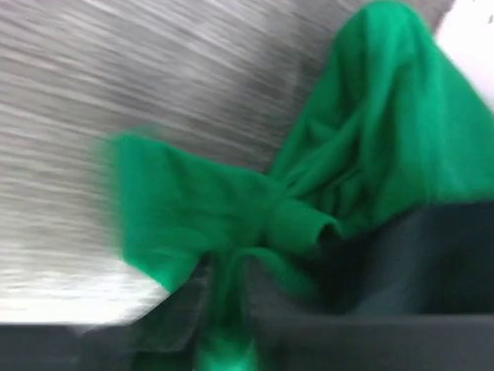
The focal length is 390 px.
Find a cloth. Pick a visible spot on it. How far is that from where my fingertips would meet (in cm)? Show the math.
Where the fingertips would meet: pixel (228, 260), depth: about 14.9 cm
Cloth: pixel (394, 134), depth: about 15.2 cm
Forward = object depth - fingertip depth = 15.2 - 14.9 = 0.3 cm
Right of the fingertips: about 6.5 cm
Down from the fingertips: about -4.8 cm
Total distance = sqrt(forward^2 + right^2 + down^2) = sqrt(0.3^2 + 6.5^2 + (-4.8)^2) = 8.1 cm
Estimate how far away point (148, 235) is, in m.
0.149
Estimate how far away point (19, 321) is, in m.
0.141
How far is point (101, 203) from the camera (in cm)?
14.0
